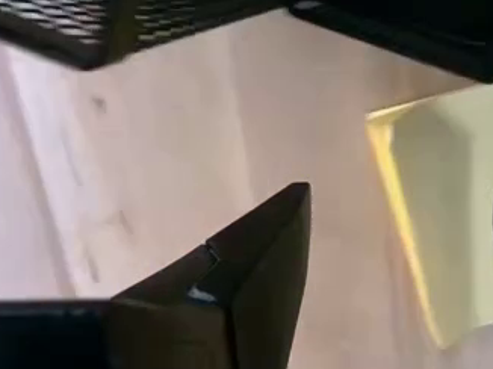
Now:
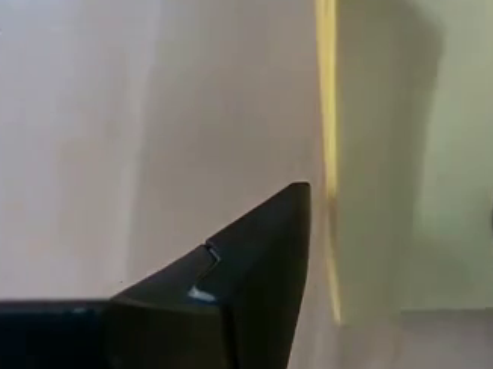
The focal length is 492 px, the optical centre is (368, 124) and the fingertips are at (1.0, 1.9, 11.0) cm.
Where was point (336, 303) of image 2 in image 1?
[436, 333]
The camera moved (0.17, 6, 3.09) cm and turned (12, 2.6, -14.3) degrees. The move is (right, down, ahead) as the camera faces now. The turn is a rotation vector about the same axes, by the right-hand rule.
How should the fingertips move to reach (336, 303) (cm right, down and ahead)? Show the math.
In image 1: (436, 333)
Lens distortion: small
With the camera's turn undone = (436, 333) rotated by (-12, -2.6, 14.3) degrees = (347, 476)
Shift in y = 476 - 303 = 173 px
Pixels from centre = 476 - 124 = 352 px
Depth = (focal length * move down - pixels from centre * move ahead) / shift = (492 * 6 - 352 * 3.09) / 173 = (2952 - 1087.68) / 173 = 1864.32 / 173 = 10.8 cm
Right of the camera = (x - centre x) * depth / focal length = (336 - 368) * 10.8 / 492 = -0.7 cm
Down from the camera = (y - centre y) * depth / focal length = (303 - 124) * 10.8 / 492 = 3.9 cm
From the fingertips = (right, down, depth) - fingertips = (-0.7, 3.9, 10.8) - (1.0, 1.9, 11.0) = (-1.7, 2.0, -0.2) cm
Is that point where the fingertips would close? no
